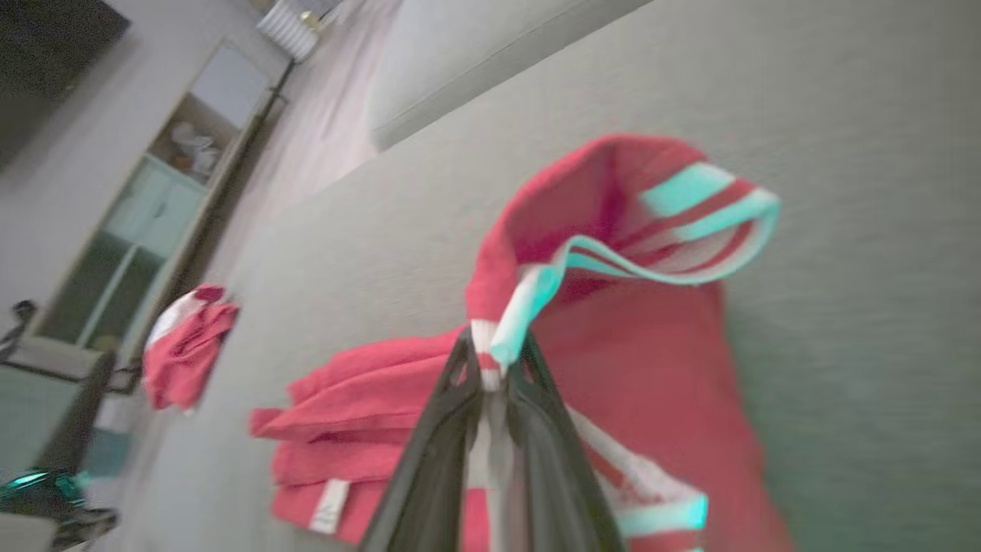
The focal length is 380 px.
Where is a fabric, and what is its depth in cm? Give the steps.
Pixel: (192, 326)
Edge pixels: (154, 408), (211, 286)
Apparent size = sqrt((211 - 154)**2 + (408 - 286)**2) = 135 px
Actual size ~ 17.7 cm
Distance = focal length * actual size / apparent size = 380 * 17.7 / 135 = 49.8 cm
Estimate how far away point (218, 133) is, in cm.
229.2
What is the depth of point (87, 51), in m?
1.891
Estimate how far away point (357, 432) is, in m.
0.251
